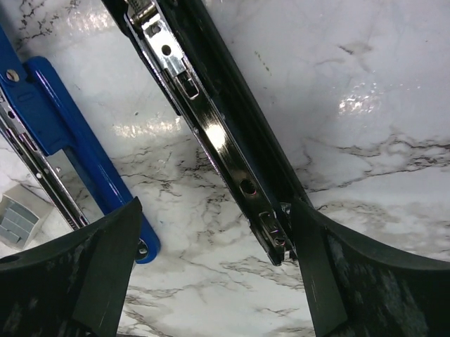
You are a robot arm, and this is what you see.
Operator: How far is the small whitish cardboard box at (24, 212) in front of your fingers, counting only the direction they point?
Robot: Approx. 2.7 centimeters
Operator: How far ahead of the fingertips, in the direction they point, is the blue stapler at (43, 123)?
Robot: Approx. 3.2 centimeters
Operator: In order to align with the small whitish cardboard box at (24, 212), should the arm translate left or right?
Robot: Left
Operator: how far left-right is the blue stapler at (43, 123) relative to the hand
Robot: 9.1 centimeters left
